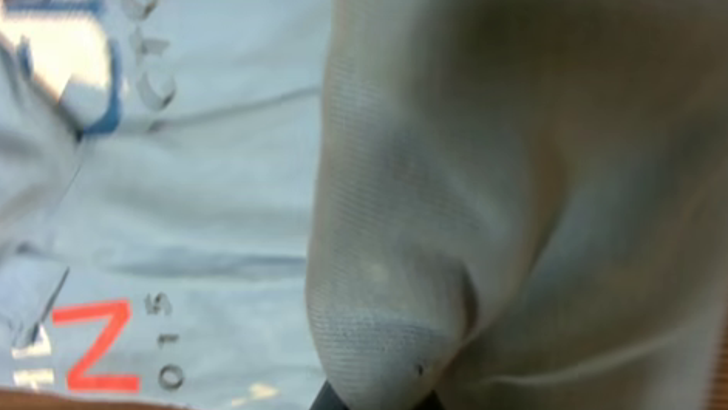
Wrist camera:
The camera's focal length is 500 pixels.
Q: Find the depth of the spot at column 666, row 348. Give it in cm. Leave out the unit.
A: 13.6
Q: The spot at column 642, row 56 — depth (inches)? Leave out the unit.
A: 4.8
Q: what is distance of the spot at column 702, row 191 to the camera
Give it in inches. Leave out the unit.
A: 4.9
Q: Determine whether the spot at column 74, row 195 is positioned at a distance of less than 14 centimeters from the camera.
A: no
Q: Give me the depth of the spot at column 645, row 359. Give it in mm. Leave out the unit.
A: 137
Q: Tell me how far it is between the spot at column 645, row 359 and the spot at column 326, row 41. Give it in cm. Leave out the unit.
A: 13.6
